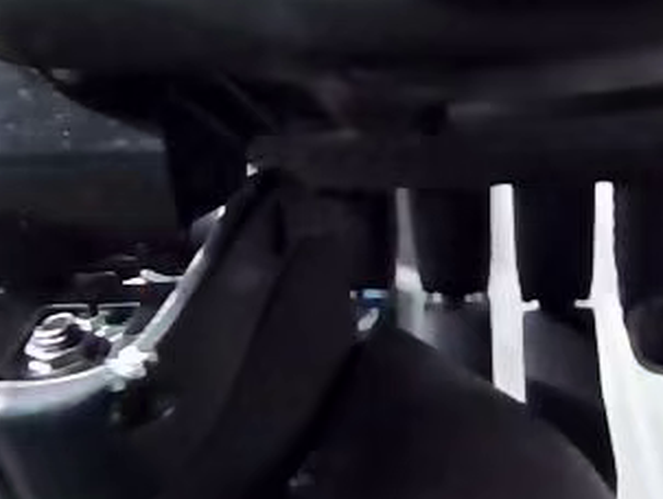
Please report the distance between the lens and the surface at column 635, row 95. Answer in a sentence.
In camera coordinates, the surface at column 635, row 95 has a depth of 5.7 cm.

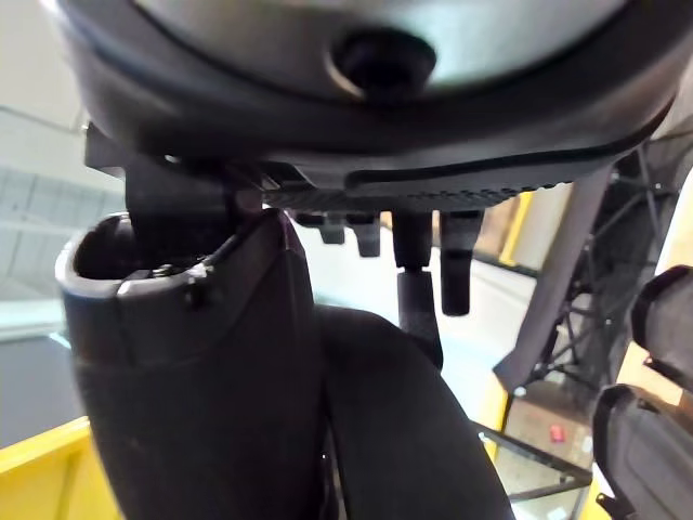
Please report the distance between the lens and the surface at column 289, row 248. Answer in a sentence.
In camera coordinates, the surface at column 289, row 248 has a depth of 6.9 cm.

